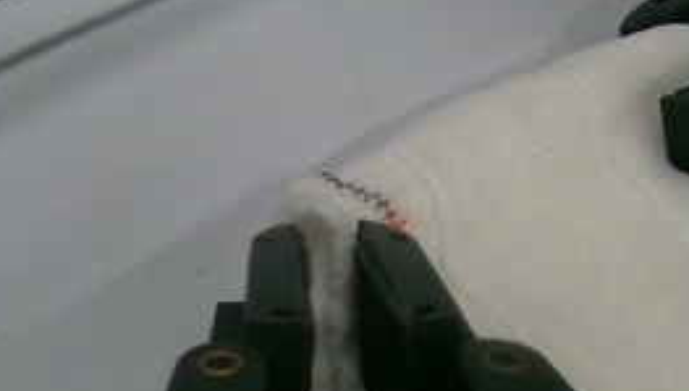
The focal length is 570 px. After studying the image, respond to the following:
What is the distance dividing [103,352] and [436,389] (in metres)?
0.062

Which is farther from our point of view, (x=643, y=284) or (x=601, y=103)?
(x=601, y=103)

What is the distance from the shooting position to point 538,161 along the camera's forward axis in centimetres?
11.5

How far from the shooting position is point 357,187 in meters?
0.104

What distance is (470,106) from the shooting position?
121mm

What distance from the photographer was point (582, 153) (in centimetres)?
12.0

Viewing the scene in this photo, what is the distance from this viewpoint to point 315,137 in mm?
137

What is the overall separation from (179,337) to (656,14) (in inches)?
5.67

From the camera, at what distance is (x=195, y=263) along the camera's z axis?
112mm

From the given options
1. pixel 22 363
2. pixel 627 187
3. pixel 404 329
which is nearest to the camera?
pixel 404 329

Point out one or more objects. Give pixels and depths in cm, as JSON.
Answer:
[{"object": "cloth", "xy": [554, 253], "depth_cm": 10.6}]

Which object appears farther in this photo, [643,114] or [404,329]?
[643,114]

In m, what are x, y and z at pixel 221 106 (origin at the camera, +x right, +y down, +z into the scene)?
(-0.029, -0.021, 0.134)

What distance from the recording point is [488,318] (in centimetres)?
9.7

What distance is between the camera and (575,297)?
10.2cm

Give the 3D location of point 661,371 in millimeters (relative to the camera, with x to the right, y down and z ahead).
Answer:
(53, 30, 100)

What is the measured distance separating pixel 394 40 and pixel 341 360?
0.099 metres
